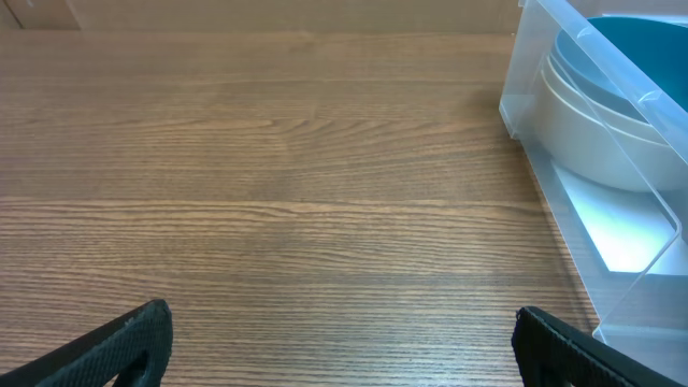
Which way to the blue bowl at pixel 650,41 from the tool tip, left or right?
right

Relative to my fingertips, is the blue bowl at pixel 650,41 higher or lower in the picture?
higher

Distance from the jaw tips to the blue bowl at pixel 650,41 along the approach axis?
about 0.291 m

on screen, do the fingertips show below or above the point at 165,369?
above

